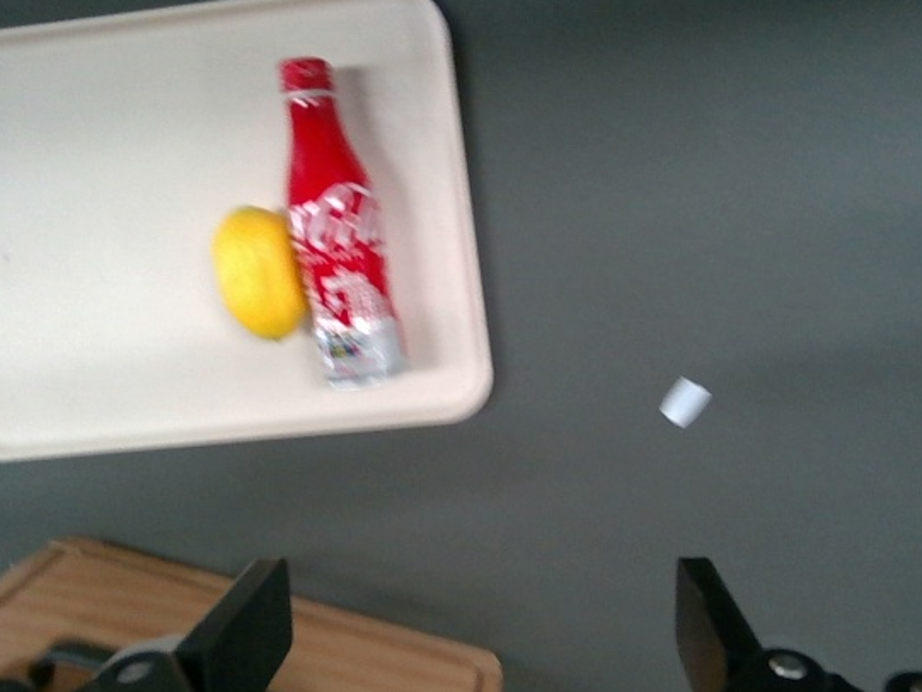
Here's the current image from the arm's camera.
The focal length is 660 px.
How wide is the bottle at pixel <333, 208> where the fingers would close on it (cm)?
4.8 centimeters
